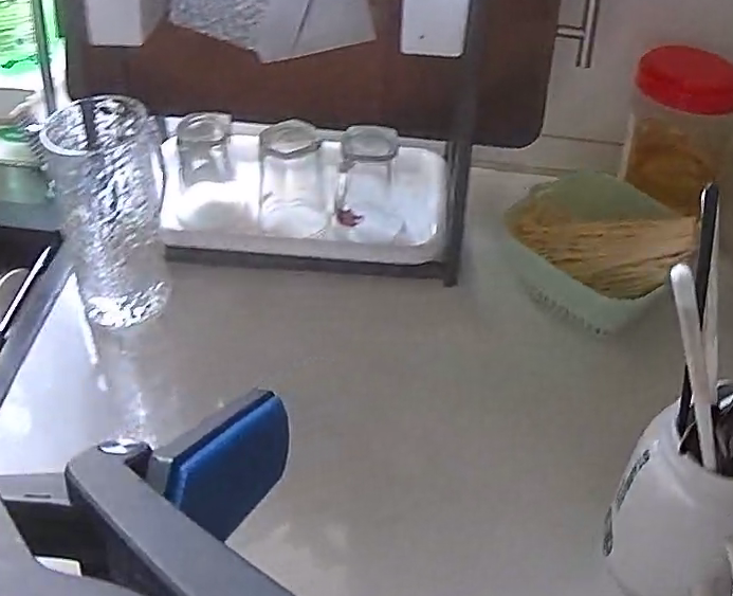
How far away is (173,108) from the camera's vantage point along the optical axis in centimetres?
64.7

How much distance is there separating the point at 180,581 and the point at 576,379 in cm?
53.4

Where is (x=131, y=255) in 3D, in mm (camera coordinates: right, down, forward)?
(-177, -28, 578)

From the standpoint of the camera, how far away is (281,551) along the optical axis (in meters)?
0.469

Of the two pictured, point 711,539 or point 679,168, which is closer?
point 711,539

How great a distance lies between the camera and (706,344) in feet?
1.178

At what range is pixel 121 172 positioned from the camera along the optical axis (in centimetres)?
53.8

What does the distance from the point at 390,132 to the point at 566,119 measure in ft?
0.614

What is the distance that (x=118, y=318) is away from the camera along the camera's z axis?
1.976 ft

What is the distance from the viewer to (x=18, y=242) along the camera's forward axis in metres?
0.705

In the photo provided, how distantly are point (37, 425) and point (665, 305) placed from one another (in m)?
0.506

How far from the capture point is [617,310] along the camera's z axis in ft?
1.823

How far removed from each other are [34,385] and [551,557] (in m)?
0.384

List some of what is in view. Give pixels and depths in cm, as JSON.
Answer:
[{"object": "dish rack", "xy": [301, 230], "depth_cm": 65.9}]

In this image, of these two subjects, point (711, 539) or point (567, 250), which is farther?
point (567, 250)

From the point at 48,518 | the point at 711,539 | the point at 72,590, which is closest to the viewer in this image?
the point at 72,590

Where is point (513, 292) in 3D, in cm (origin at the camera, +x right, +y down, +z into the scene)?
(12.0, -0.4, 64.5)

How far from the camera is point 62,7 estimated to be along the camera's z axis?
521mm
